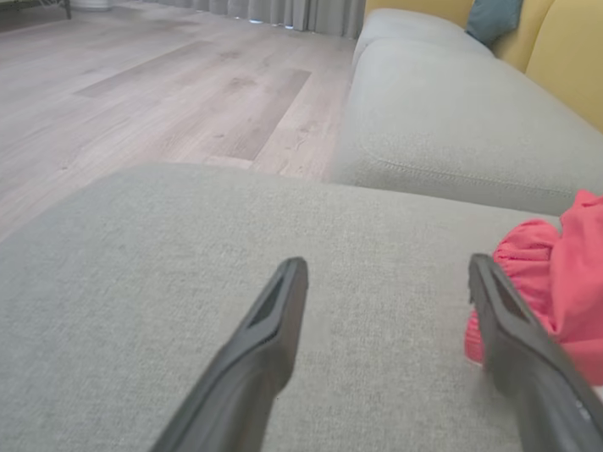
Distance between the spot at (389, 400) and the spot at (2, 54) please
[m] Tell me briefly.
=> From the spot at (389, 400) to the spot at (2, 54) it is 2.29 metres.
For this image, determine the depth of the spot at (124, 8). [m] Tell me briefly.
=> The spot at (124, 8) appears at a camera distance of 3.22 metres.
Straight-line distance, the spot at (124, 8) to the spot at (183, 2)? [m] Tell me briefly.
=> The distance of the spot at (124, 8) from the spot at (183, 2) is about 0.52 metres.
